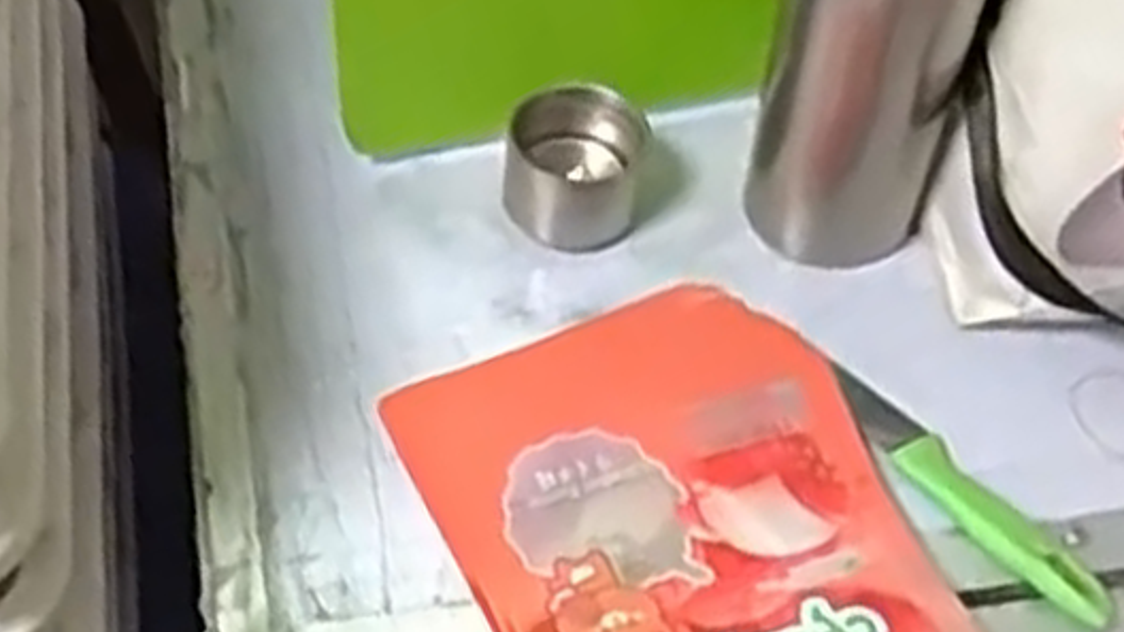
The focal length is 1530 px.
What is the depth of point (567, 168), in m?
0.675
